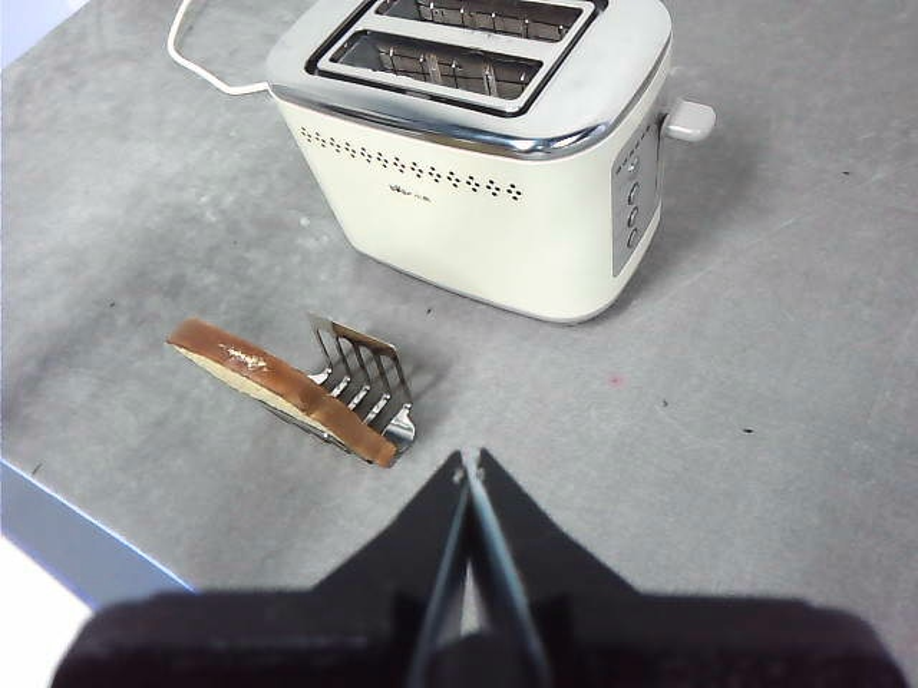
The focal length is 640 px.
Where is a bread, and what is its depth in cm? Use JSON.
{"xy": [280, 389], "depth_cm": 33.3}
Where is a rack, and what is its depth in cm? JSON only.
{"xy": [366, 376], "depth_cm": 48.7}
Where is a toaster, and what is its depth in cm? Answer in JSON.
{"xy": [488, 144], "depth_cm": 35.0}
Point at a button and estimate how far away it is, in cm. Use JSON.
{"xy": [634, 189], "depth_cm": 40.6}
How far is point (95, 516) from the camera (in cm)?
48.0
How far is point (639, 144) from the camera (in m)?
0.383
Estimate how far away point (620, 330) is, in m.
0.479
